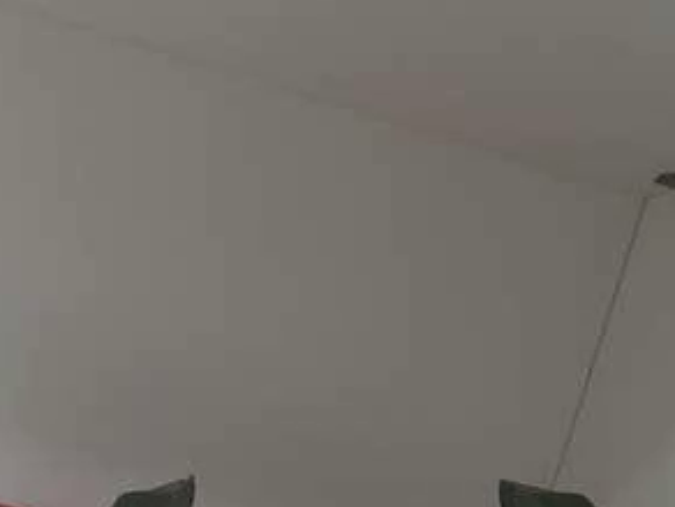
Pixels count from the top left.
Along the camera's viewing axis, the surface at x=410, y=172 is 16 inches out.
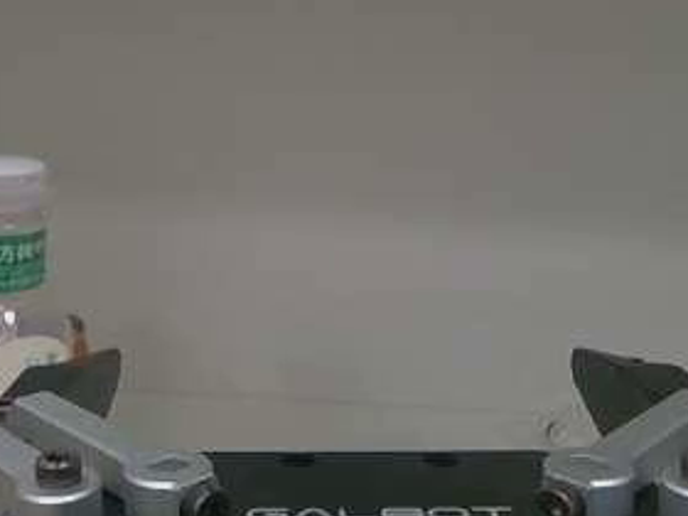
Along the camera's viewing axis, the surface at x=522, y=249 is 27 inches out.
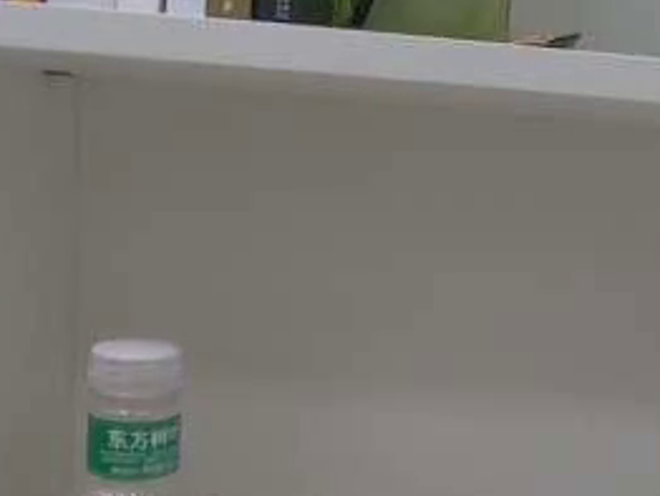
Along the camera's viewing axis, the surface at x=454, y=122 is 25 inches out.
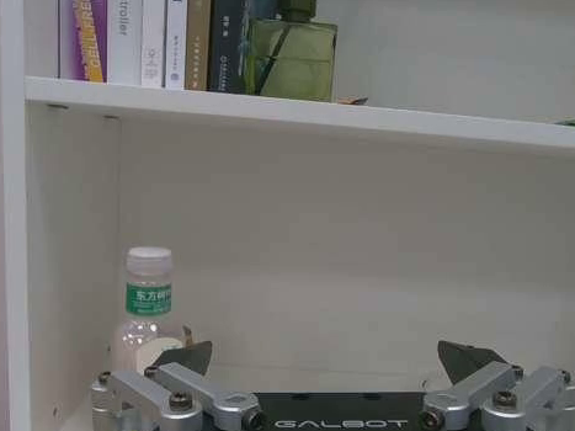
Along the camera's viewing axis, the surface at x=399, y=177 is 26 inches out.
